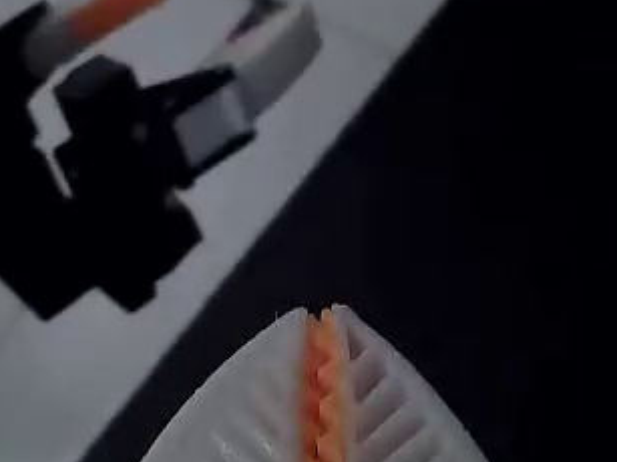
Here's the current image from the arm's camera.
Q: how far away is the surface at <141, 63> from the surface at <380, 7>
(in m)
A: 0.239
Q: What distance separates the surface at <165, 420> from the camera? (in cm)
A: 61.1
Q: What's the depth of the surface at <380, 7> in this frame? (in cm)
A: 69.2
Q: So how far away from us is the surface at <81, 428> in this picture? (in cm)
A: 66.4
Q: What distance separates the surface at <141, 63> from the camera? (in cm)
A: 85.3
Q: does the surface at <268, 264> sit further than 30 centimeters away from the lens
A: Yes.
